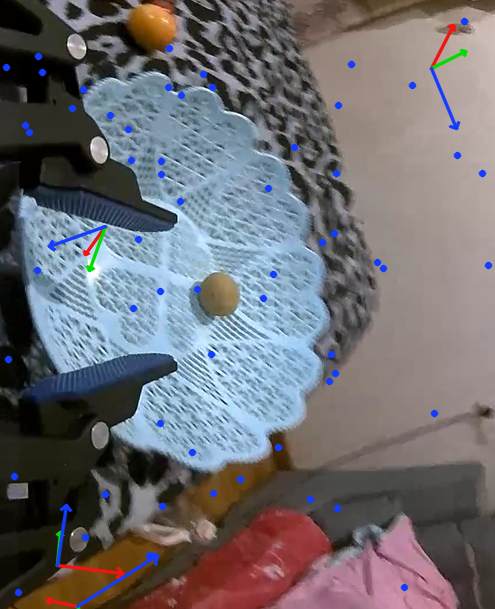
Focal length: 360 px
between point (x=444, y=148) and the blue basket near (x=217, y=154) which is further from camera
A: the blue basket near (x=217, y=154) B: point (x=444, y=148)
B
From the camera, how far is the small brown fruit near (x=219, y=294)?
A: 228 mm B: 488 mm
A
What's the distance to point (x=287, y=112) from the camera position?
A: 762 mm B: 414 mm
B
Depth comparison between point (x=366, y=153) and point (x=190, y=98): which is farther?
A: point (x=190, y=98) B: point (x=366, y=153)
B
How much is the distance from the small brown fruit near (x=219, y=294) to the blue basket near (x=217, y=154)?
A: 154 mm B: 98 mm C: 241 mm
B
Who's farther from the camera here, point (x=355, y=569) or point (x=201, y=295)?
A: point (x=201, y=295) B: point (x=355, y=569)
B
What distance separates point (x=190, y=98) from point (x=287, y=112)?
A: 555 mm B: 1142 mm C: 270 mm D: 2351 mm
C
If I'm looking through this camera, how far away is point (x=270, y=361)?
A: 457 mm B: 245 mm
B
